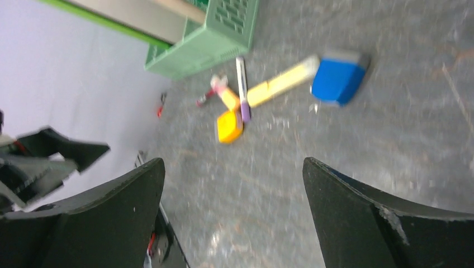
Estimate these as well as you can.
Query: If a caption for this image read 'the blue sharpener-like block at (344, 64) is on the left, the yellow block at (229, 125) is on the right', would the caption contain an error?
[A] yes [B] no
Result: A
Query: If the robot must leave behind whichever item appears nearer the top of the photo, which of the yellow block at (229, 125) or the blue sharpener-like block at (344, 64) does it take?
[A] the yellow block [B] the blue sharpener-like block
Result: A
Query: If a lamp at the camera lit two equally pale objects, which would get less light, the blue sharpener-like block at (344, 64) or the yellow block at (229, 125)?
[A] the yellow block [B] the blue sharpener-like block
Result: A
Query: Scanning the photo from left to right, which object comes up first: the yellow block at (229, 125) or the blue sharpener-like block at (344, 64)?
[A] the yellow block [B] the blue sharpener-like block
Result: A
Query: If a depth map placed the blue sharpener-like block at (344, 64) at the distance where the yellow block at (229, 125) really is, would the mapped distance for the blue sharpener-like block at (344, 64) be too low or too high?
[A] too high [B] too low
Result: A
